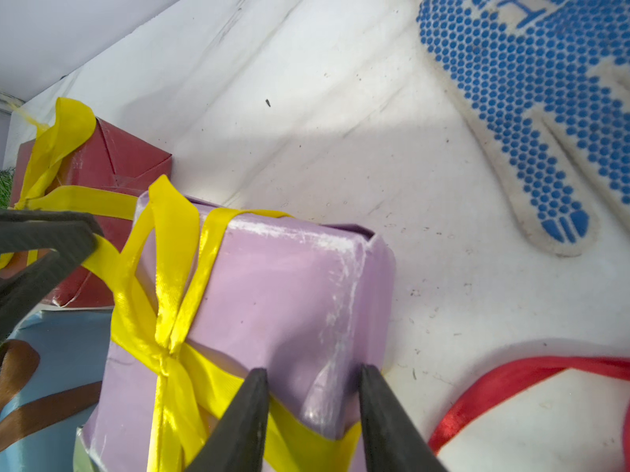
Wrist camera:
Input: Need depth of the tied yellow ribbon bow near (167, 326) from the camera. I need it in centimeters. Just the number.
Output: 11.3
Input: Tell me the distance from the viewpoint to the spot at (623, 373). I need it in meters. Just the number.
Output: 0.107
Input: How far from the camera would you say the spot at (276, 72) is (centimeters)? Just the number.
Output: 21.2
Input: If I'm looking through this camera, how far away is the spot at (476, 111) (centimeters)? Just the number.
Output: 14.0
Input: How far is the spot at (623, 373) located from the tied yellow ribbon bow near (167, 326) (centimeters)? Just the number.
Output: 18.6
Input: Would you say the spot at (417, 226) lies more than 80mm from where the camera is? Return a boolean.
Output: true
